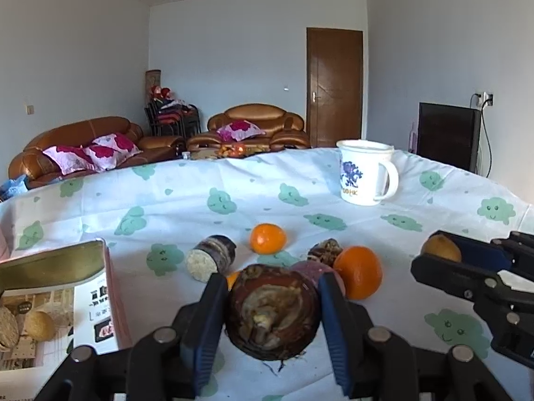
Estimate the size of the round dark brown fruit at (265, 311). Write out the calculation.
Real span: about 3.6 cm
Endpoints: (227, 299), (317, 329)
Span in the image = sqrt((317 - 227)^2 + (329 - 299)^2) = 95 px
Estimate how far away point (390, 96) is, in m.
3.05
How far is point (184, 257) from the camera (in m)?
0.31
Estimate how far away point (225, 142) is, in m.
3.40
